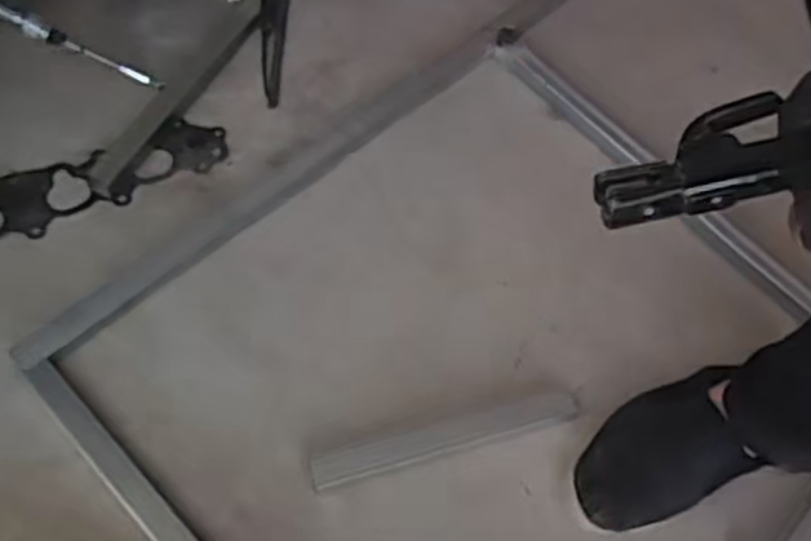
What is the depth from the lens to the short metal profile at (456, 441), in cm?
79.1
